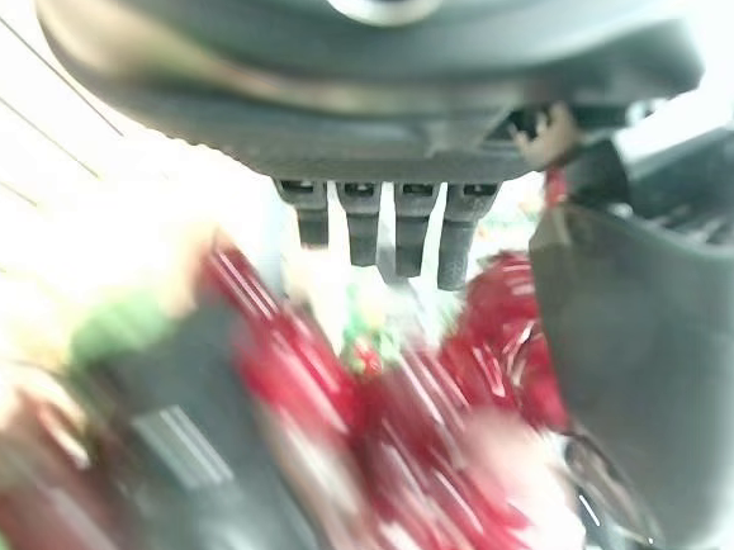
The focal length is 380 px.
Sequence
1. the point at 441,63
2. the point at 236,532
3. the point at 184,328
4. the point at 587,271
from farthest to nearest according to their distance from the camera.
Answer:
the point at 184,328
the point at 236,532
the point at 587,271
the point at 441,63

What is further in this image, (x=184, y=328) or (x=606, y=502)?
(x=184, y=328)

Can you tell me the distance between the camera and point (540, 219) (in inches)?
2.93

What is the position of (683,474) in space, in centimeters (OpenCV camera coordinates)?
(5.6, 3.5, 6.4)

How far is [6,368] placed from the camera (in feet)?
0.638

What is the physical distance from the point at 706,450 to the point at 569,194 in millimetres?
48

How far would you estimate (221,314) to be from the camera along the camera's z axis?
0.175m

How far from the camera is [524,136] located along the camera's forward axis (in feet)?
0.192

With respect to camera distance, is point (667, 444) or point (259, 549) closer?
point (667, 444)

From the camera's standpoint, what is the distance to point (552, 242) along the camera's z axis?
72 mm

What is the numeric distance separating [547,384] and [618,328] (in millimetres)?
111

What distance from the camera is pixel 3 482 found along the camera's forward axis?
159 mm

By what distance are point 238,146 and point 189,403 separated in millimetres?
126

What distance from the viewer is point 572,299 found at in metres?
0.071

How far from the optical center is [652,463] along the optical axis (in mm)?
68

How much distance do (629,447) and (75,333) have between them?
0.720 ft

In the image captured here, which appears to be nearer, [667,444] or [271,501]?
[667,444]

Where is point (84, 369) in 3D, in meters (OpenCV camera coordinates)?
(-0.124, 0.042, 0.171)

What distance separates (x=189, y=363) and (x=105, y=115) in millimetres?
470

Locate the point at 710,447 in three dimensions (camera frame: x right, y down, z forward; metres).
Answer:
(0.056, 0.028, 0.059)

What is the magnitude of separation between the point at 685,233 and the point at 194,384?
16.5cm

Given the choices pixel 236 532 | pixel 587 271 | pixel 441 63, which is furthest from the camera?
pixel 236 532

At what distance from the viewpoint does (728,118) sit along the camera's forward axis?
0.160ft
